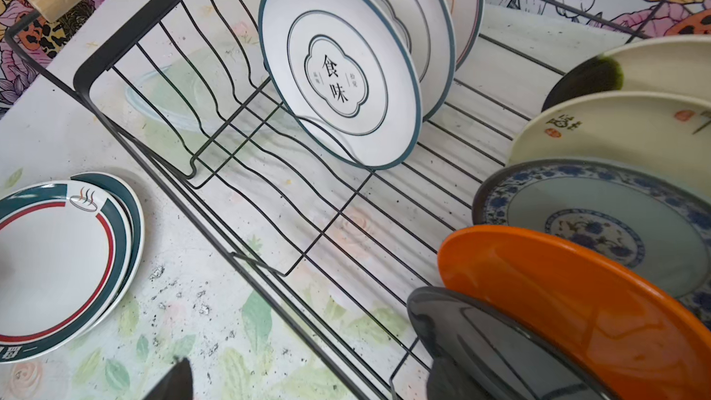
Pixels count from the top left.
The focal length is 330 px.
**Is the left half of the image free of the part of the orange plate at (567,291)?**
yes

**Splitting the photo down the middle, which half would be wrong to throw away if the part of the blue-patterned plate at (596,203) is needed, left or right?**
right

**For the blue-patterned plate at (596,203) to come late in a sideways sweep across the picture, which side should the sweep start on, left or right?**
left

